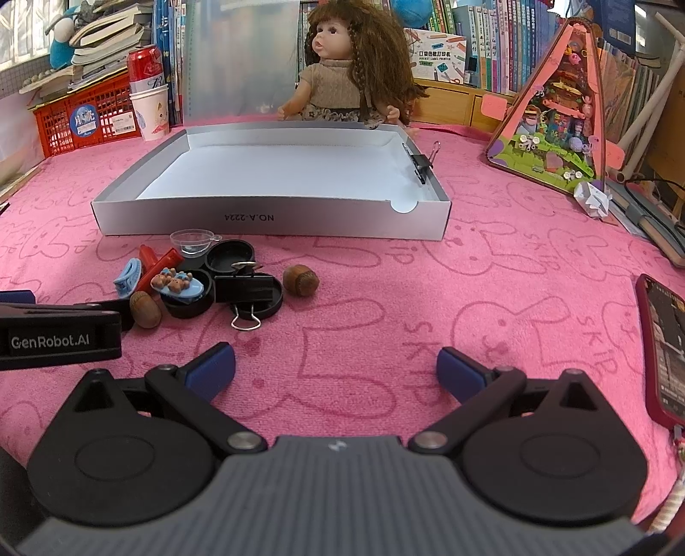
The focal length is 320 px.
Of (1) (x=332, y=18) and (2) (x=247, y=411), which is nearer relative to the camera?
(2) (x=247, y=411)

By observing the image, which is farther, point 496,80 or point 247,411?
point 496,80

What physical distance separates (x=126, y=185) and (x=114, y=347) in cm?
23.8

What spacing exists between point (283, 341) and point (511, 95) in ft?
2.092

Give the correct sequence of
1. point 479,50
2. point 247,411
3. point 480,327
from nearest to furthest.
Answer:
1. point 247,411
2. point 480,327
3. point 479,50

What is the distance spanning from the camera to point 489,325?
0.178 metres

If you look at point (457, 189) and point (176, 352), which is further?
point (457, 189)

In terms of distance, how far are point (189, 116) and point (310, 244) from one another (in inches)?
18.79

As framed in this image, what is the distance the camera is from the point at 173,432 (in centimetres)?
5.3

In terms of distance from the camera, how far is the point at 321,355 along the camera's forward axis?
0.162 metres

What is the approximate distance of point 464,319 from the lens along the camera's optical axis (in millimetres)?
182

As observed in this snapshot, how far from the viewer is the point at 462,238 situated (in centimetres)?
25.0

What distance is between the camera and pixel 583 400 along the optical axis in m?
0.064

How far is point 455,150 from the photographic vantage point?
1.429 ft

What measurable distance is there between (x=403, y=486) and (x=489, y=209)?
304 mm

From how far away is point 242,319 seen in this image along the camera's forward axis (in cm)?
17.6

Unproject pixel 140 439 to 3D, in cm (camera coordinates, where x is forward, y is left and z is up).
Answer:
(4.9, 4.0, -3.4)

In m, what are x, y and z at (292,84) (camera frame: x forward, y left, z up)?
(0.496, 0.083, 0.334)

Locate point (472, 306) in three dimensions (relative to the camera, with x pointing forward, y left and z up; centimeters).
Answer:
(19.1, -8.6, -2.2)

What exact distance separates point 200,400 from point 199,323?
114 millimetres

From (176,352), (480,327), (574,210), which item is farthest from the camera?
(574,210)

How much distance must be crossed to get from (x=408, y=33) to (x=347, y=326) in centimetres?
52.9

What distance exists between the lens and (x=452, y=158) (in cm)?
40.6
